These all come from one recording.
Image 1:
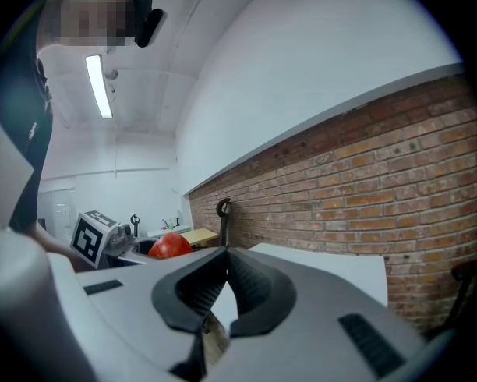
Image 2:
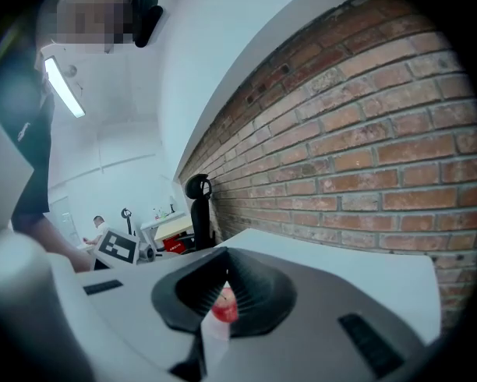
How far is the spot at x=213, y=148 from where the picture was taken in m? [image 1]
1.089m.

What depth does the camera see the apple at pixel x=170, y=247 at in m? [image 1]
0.163m.

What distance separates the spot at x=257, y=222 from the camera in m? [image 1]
0.922m.

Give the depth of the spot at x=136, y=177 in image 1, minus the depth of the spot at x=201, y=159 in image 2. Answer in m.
0.884m.

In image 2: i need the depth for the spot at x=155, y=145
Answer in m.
2.047m.

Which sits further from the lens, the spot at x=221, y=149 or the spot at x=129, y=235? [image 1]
The spot at x=221, y=149.

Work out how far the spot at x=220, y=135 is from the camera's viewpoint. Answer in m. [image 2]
0.676m.

